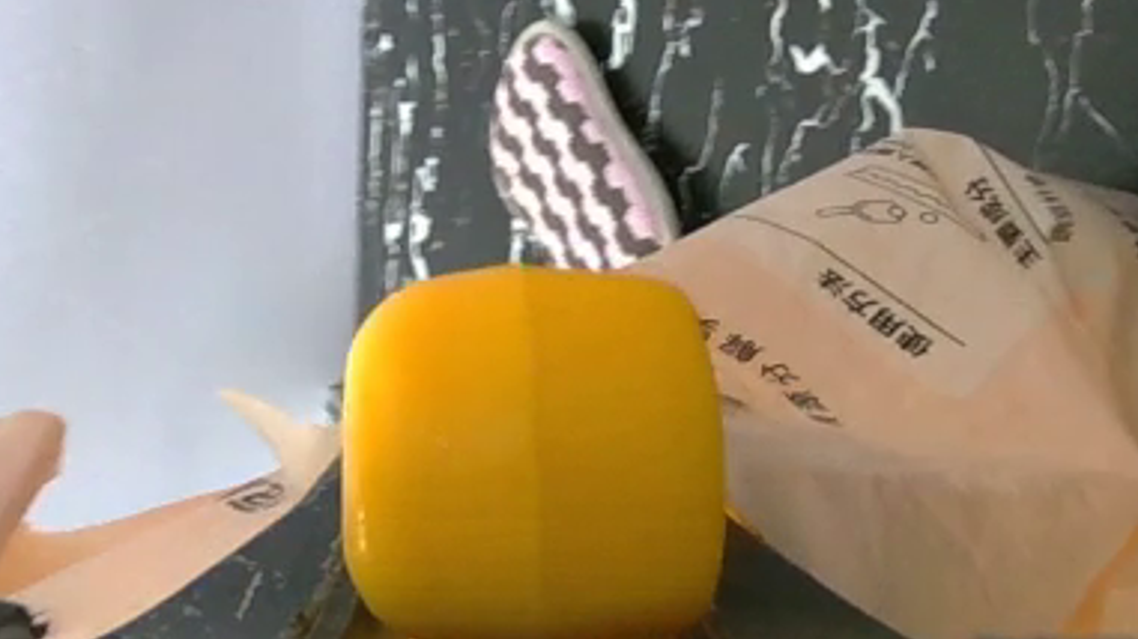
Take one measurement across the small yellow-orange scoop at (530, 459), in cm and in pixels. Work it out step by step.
Actual span ~ 2.7 cm
Endpoints: (341, 459), (721, 459)
Span in pixels = 721 - 341 = 380 px
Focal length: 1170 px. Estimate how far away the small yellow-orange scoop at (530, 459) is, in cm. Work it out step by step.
Depth = focal length * actual span / span in pixels = 1170 * 2.7 / 380 = 8.3 cm
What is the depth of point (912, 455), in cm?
16.3
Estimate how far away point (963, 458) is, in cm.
16.4
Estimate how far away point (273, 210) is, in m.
0.778
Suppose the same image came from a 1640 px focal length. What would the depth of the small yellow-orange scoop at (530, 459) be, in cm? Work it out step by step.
Depth = focal length * actual span / span in pixels = 1640 * 2.7 / 380 = 11.7 cm
